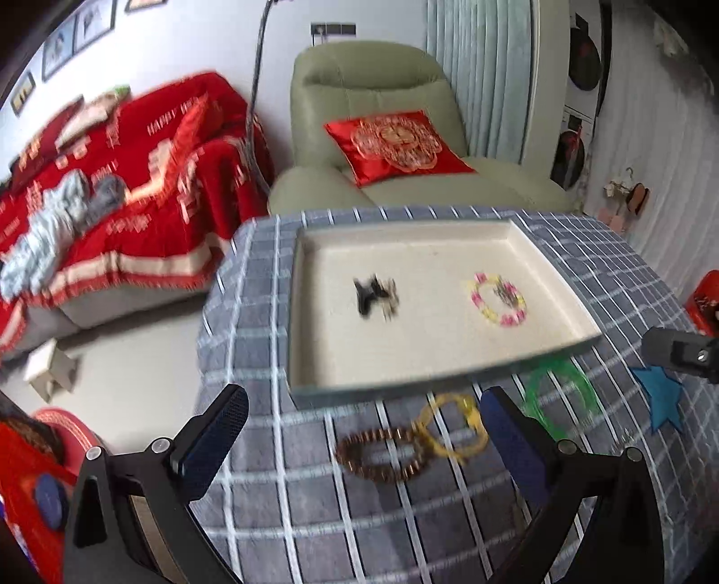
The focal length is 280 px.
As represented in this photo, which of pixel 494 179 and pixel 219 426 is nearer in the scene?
pixel 219 426

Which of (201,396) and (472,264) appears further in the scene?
(472,264)

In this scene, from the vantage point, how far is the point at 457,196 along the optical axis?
68.5 centimetres

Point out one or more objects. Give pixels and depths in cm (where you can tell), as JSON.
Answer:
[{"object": "green bangle", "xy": [562, 395]}, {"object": "brown bead bracelet", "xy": [382, 454]}, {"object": "green armchair", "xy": [373, 86], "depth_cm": 90.8}, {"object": "red throw", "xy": [135, 189]}, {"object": "shallow cream tray", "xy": [405, 378]}, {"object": "red cushion", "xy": [396, 144], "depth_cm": 79.1}]

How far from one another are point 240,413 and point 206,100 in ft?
3.208

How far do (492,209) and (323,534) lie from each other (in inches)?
19.56

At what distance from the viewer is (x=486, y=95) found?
0.888 meters

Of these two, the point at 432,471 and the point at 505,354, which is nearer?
the point at 432,471

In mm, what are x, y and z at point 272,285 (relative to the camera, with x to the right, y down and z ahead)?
(-98, -24, 288)

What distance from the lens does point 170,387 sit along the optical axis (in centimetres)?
79.6

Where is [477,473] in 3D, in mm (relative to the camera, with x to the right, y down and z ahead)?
(78, 114, 154)

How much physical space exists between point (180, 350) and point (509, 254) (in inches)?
42.85

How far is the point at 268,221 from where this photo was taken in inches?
15.36

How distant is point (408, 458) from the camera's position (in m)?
0.166

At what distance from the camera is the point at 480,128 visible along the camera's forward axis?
1030mm

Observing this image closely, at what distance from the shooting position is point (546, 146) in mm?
972

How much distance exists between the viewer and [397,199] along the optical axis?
680mm

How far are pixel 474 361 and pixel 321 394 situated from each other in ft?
0.425
